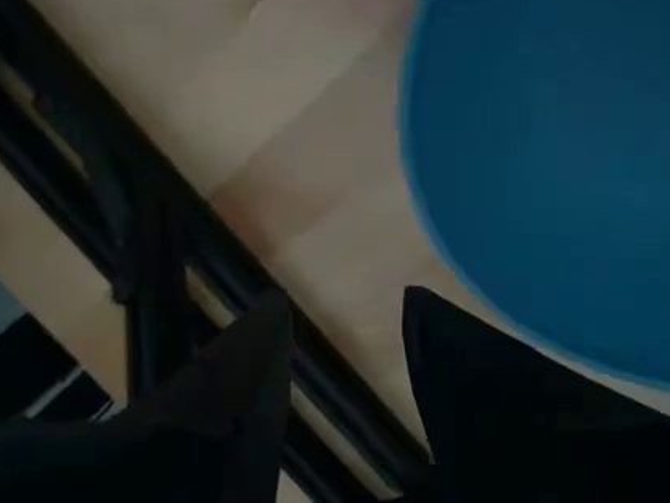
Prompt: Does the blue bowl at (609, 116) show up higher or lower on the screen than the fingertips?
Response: higher

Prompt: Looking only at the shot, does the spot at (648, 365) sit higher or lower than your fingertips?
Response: lower

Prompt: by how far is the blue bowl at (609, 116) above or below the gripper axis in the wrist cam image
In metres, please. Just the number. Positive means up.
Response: +0.028

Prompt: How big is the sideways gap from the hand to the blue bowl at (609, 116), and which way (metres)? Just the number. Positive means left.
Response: -0.093

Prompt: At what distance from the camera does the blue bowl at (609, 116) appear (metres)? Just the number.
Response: 0.175

